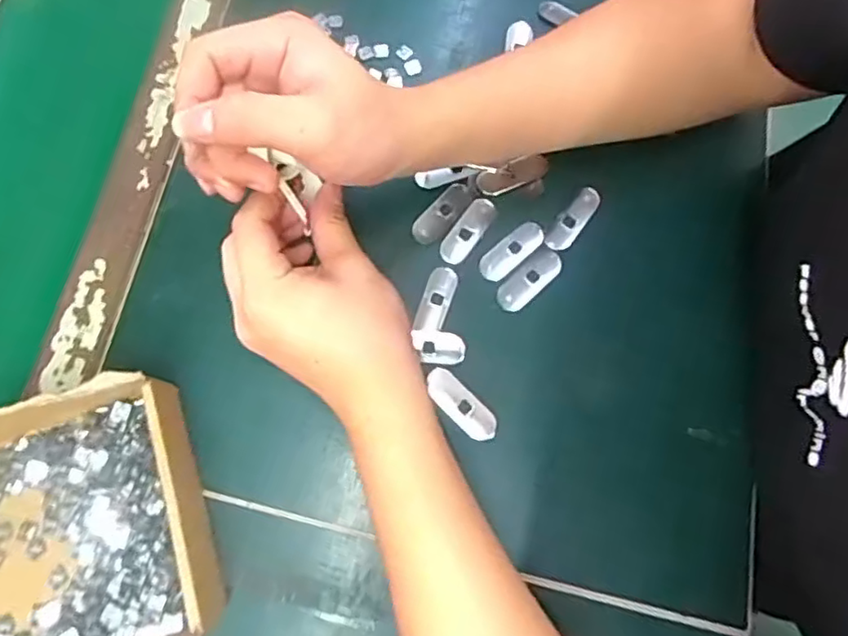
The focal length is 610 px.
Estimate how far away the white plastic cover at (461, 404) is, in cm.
37.7
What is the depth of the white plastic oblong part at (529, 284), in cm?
40.1
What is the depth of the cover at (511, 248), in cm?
40.7
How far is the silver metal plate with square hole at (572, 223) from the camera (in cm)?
41.5
